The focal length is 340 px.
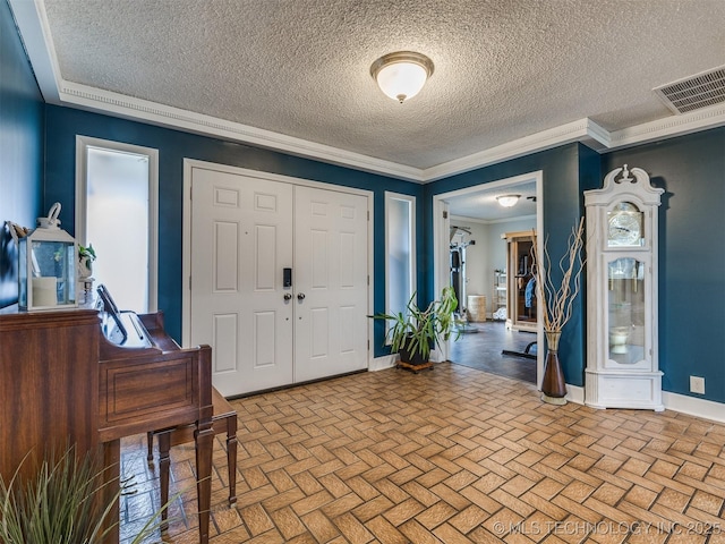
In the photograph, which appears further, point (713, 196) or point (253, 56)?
point (713, 196)

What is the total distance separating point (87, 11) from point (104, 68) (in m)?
0.57

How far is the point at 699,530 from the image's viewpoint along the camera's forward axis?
1.60m

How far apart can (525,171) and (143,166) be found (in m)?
3.61

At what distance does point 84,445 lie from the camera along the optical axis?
4.03 feet

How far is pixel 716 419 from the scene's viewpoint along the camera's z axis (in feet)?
9.19

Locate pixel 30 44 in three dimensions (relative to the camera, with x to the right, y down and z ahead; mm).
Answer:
(-1789, -1222, 1854)

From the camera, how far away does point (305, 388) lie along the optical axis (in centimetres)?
359

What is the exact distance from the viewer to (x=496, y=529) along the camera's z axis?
160 centimetres

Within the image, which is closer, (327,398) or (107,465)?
(107,465)

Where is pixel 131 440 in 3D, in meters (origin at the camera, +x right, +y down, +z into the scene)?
(-1.68, 1.23, 2.52)

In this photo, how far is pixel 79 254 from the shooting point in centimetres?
209

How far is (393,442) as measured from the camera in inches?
95.5

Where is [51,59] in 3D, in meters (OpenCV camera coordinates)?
(-1.82, -1.24, 2.02)

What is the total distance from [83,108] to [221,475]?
2.77 metres

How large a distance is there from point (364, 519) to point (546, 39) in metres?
2.77

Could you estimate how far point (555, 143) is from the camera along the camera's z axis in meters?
3.25

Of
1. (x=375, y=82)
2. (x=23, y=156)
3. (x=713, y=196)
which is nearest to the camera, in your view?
(x=23, y=156)

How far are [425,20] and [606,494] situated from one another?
2706 mm

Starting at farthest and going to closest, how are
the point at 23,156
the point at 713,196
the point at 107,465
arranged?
the point at 713,196
the point at 23,156
the point at 107,465

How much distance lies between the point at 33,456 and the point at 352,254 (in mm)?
3204

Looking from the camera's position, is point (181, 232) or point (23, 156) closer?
point (23, 156)

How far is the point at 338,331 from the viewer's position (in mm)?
3955
